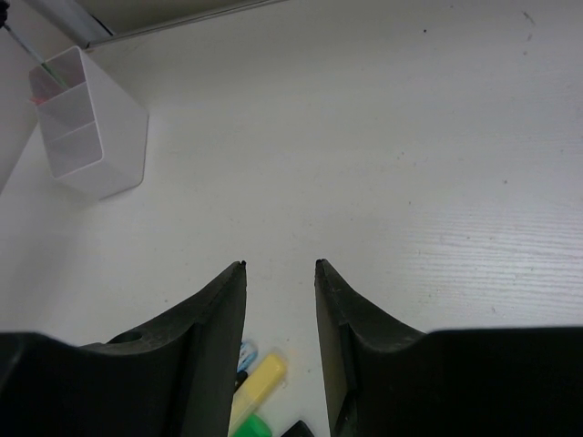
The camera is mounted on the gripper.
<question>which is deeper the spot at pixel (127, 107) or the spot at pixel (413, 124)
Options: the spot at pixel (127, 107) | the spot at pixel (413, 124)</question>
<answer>the spot at pixel (127, 107)</answer>
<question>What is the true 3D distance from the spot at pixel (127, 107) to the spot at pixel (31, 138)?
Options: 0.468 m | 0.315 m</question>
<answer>0.315 m</answer>
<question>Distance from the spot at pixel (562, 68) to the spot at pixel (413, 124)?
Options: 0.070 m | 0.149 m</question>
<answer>0.149 m</answer>
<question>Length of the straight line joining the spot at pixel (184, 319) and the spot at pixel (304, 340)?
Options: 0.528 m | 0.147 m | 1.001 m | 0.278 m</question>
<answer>0.278 m</answer>
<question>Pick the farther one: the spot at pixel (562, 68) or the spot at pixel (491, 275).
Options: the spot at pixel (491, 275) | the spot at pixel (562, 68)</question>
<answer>the spot at pixel (562, 68)</answer>
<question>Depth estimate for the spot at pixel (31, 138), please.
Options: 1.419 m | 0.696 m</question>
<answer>0.696 m</answer>
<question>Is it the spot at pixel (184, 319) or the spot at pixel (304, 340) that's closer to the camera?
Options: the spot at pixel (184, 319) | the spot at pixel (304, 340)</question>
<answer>the spot at pixel (184, 319)</answer>
